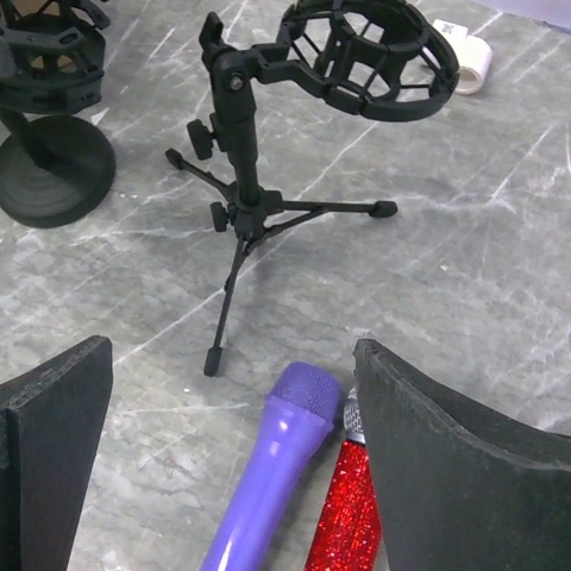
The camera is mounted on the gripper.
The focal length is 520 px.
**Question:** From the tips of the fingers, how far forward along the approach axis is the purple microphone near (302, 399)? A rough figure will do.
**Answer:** ~0.07 m

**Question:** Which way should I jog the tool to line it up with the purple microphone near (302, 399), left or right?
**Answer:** Right

